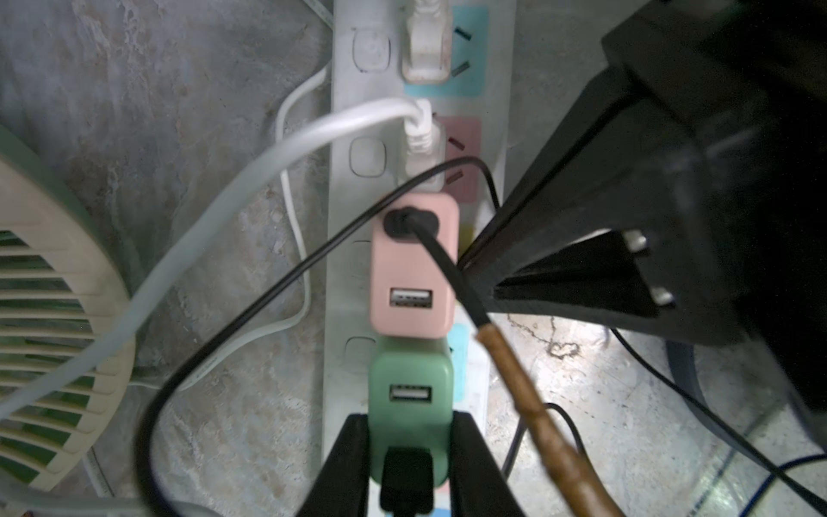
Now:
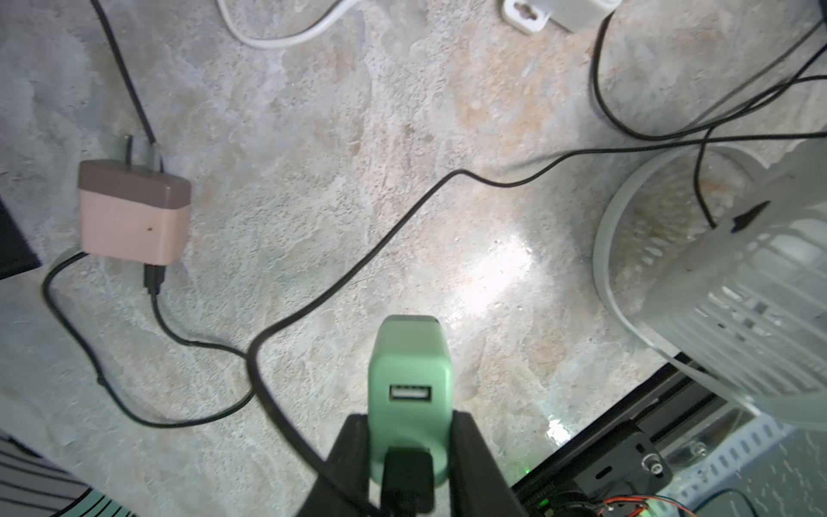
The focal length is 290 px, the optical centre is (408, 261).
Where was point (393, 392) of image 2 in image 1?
moved
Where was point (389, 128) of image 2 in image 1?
out of view
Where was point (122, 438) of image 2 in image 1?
out of view
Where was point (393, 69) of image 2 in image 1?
out of view
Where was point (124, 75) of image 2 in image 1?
out of view
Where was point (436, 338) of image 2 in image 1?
moved
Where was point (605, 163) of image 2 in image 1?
out of view
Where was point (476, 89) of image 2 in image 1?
out of view
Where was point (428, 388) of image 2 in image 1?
moved
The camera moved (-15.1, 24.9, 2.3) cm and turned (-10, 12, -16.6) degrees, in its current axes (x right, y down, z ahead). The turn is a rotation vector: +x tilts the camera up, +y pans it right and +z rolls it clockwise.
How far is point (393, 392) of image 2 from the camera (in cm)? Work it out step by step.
In image 1: it moved, so can't triangulate
Depth by eye ≈ 7.6 cm
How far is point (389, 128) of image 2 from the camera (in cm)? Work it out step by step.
In image 1: out of view, so can't triangulate
Depth by eye ≈ 17.3 cm
